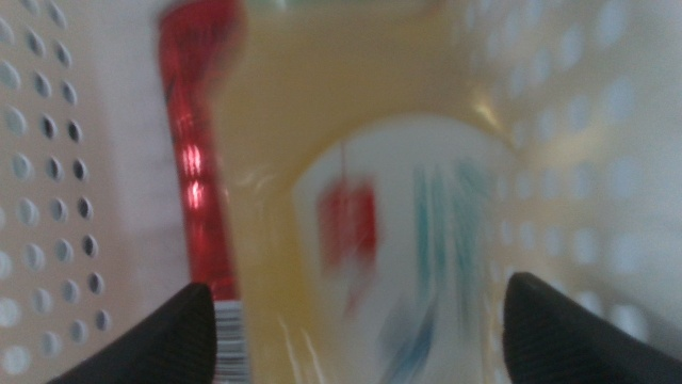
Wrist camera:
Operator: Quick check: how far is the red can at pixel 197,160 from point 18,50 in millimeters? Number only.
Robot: 77
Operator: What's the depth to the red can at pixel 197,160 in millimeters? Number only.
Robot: 219
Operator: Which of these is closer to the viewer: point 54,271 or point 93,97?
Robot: point 54,271
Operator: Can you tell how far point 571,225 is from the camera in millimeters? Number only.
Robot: 228
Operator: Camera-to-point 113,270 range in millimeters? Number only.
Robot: 213
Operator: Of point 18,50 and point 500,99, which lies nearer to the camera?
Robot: point 18,50
